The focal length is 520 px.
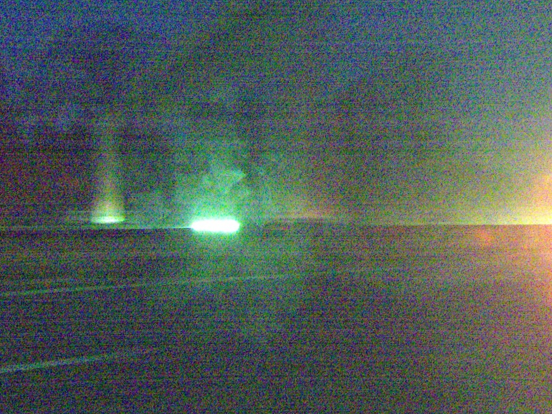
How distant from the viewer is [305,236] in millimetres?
11776

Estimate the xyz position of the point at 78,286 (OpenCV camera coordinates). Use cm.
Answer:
(-323, 125, 872)

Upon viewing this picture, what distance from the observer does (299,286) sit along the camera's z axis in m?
8.74

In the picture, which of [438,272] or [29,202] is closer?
[438,272]

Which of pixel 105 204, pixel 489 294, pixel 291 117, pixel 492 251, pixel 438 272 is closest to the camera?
pixel 489 294

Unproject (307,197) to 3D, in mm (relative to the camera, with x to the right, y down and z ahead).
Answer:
(819, -238, 13232)

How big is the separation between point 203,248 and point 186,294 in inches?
102

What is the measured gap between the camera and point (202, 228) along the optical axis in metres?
11.8

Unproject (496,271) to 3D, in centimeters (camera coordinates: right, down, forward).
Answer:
(450, 127, 1042)

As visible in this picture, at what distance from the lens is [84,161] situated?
57.9 meters

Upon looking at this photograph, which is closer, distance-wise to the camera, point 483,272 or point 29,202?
point 483,272

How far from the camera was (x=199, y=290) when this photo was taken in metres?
8.28

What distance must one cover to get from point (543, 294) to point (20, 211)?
40.3m

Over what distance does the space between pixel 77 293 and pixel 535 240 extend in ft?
42.9

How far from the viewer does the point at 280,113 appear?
13035 millimetres

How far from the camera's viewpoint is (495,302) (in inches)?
294

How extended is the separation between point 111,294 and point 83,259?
6.74 feet

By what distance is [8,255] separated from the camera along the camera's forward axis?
29.6 ft

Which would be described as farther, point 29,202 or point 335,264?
point 29,202

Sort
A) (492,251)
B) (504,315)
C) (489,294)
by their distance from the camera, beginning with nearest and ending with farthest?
1. (504,315)
2. (489,294)
3. (492,251)

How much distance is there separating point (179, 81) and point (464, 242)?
15651mm

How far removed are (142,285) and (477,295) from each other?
5339 mm

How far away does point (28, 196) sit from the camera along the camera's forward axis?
39.9 meters
